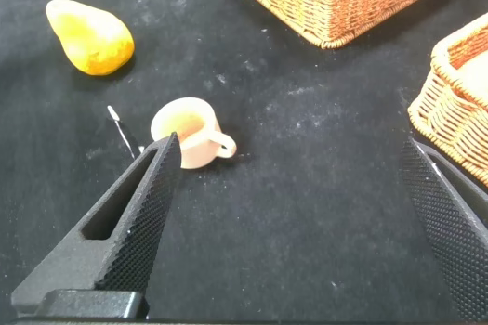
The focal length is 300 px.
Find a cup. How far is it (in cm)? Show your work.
Pixel: (186, 117)
Edge pixels: (169, 103), (208, 163)
Size in the image = sqrt((208 - 169)**2 + (163 - 103)**2) = 72 px
Physical size ~ 6.4 cm
Depth = focal length * physical size / size in the image = 300 * 6.4 / 72 = 26.7 cm
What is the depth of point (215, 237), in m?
0.241
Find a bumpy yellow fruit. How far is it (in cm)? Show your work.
Pixel: (93, 32)
Edge pixels: (63, 48), (113, 15)
Size in the image = sqrt((113 - 63)**2 + (48 - 15)**2) = 60 px
Physical size ~ 6.5 cm
Depth = focal length * physical size / size in the image = 300 * 6.5 / 60 = 32.5 cm
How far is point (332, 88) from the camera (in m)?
0.306
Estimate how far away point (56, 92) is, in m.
0.352
